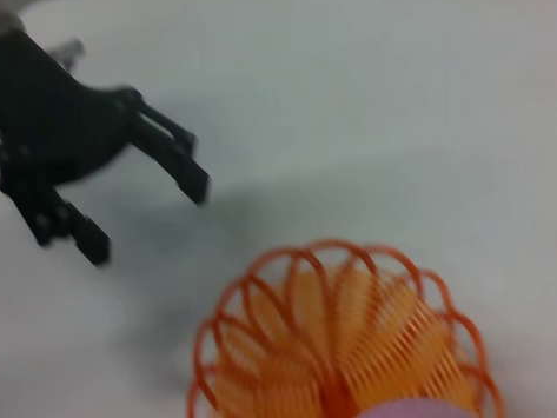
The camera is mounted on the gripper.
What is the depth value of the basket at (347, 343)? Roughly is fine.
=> about 0.35 meters
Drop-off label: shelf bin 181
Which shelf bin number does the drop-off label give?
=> The label gives shelf bin 181.
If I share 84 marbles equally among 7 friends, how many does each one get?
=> 12 marbles
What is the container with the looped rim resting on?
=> A plain, pale surface
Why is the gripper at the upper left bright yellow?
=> It isn't yellow; it's black.
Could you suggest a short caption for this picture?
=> A robot gripper approaching a woven basket
